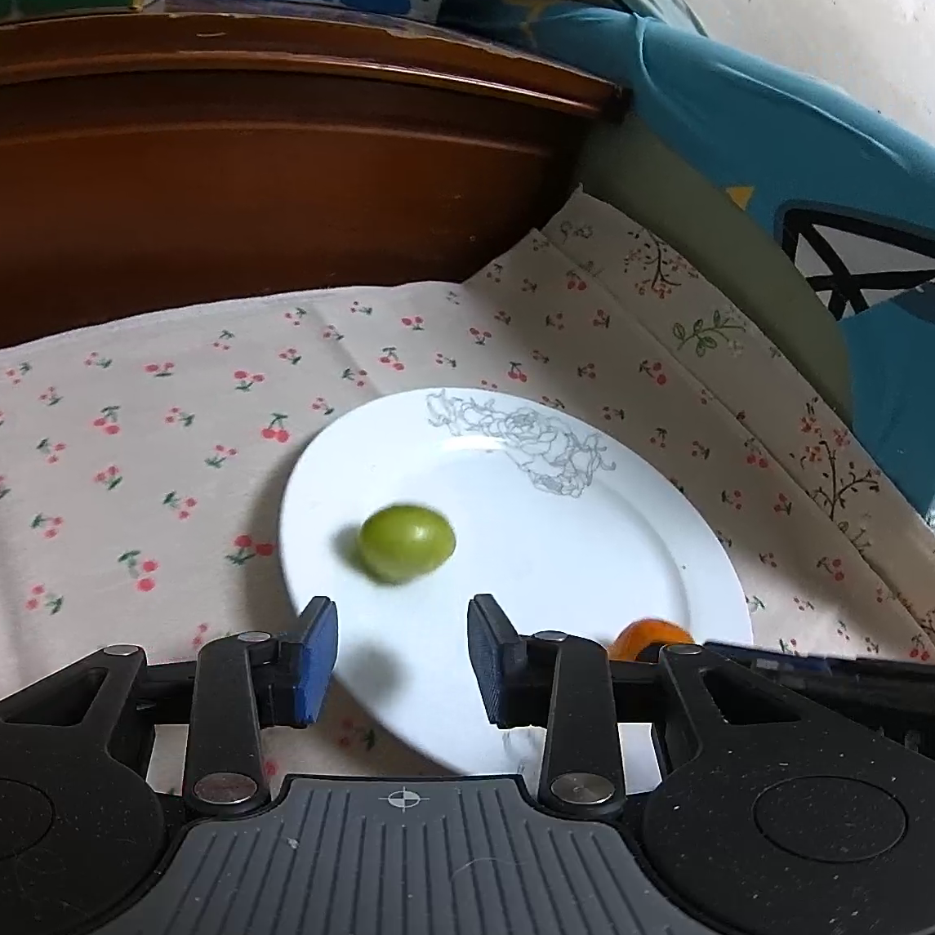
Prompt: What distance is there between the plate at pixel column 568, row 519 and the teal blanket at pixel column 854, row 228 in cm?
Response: It comes to 21.3 cm.

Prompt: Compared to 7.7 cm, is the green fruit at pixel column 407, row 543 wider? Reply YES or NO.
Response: NO

